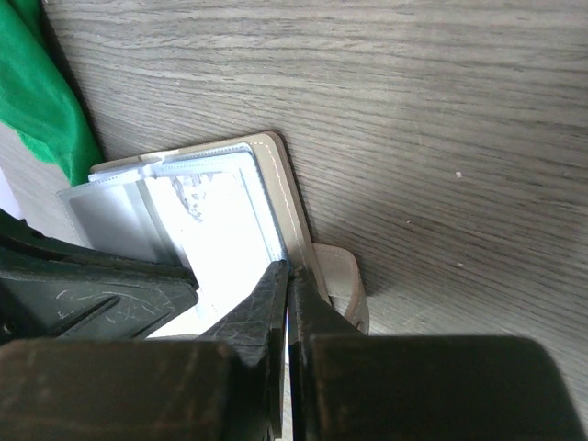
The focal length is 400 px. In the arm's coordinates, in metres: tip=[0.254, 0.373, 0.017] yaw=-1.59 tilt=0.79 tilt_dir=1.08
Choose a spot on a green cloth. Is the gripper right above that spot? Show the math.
Green cloth: at (28, 98)
Spot straight below the gripper: (300, 265)
Gap right in the image ≈ -0.177 m
Gap up in the image ≈ 0.040 m
Image right, in the arm's axes = (cos(yaw), sin(yaw)) = (cos(-1.59), sin(-1.59)) = (-0.019, -1.000)
Image up, in the arm's axes = (-sin(yaw), cos(yaw)) = (1.000, -0.019)
Move = gap right × image right + gap up × image up = -0.177 × (-0.019, -1.000) + 0.040 × (1.000, -0.019) = (0.043, 0.176) m
Goal = tip + move = (0.254, 0.373) + (0.043, 0.176) = (0.297, 0.549) m
Length of the move = √(0.043² + 0.176²) = 0.181 m
Lined up (within 0.02 m)? 0.181 ≥ 0.02, so no
